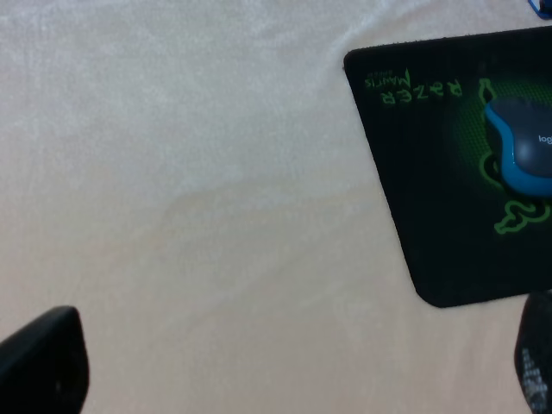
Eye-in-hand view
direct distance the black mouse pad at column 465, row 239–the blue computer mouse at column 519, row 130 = 0.091 metres
